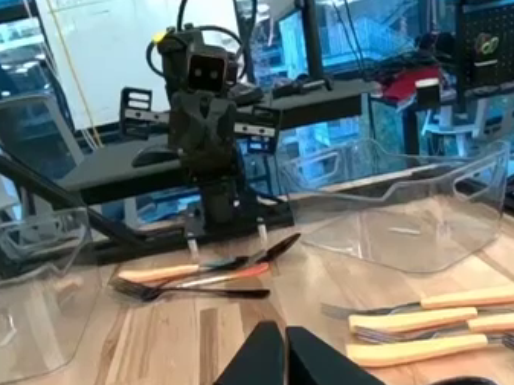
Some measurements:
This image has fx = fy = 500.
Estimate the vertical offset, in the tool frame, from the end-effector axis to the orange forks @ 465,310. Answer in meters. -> Move the gripper 0.139 m down.
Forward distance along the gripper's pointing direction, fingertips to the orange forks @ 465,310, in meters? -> 0.292 m.
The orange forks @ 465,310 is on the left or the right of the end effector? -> Right, as far as I can tell.
